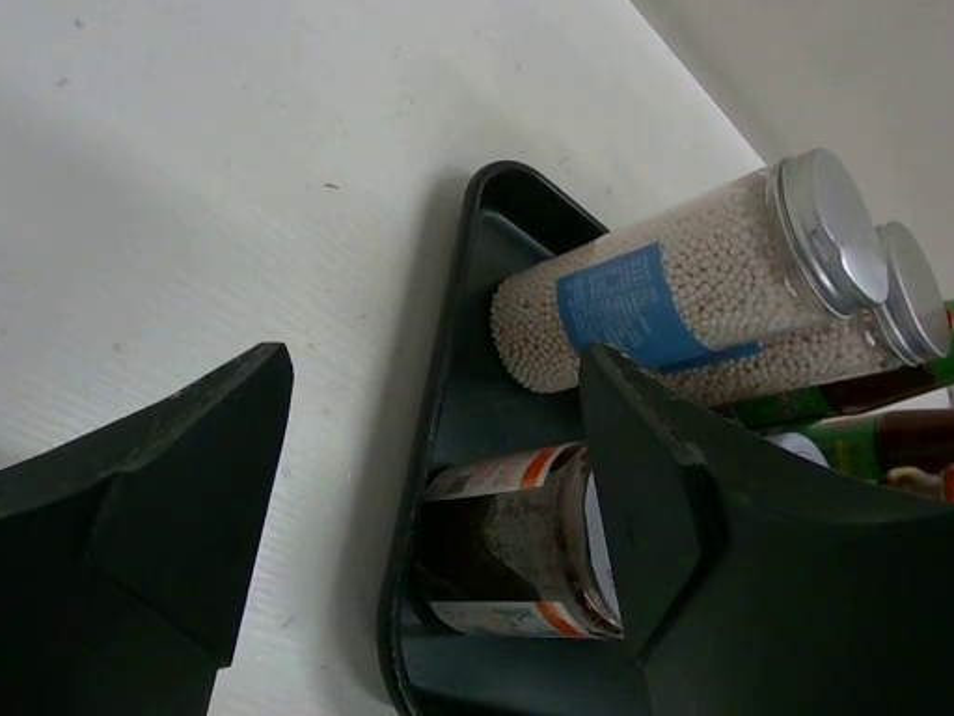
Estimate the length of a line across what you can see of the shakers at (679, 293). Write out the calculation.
Actual size ≈ 15.4 cm
Opposite edges: (505, 366), (869, 216)
Size in the image = sqrt((869 - 505)^2 + (366 - 216)^2) = 394 px
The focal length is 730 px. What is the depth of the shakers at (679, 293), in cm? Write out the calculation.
Distance = focal length * actual size / size in the image = 730 * 15.4 / 394 = 28.5 cm
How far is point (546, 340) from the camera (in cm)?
30.6
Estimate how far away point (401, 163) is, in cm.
32.5
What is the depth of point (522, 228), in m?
0.368
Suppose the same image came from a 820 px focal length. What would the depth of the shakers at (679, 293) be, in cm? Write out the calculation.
Distance = focal length * actual size / size in the image = 820 * 15.4 / 394 = 32.1 cm
